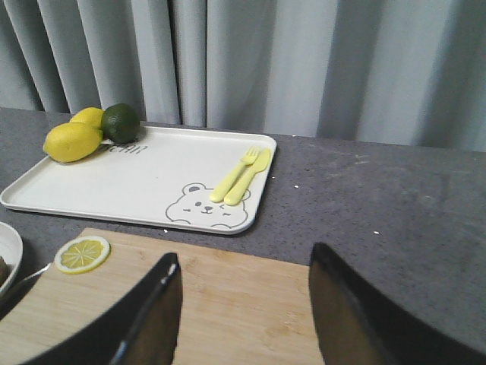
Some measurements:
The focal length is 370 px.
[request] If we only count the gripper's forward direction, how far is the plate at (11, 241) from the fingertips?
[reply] Approx. 28.7 centimeters.
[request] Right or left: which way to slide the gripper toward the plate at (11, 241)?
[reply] Left.
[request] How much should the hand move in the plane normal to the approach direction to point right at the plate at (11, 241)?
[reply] 27.5 centimeters left; 15.9 centimeters down.
